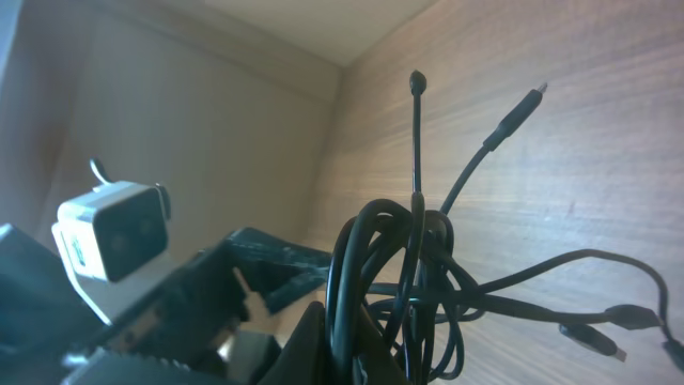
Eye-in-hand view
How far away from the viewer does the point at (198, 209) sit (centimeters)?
Approx. 89.3 centimeters
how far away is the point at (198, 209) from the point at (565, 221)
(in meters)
Approx. 0.808 meters
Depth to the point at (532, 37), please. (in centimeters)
Approx. 42.6 centimeters
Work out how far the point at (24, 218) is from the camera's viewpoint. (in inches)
Approx. 30.8 inches
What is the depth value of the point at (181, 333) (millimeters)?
Approx. 209 millimeters
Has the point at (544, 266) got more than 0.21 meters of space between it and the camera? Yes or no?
Yes
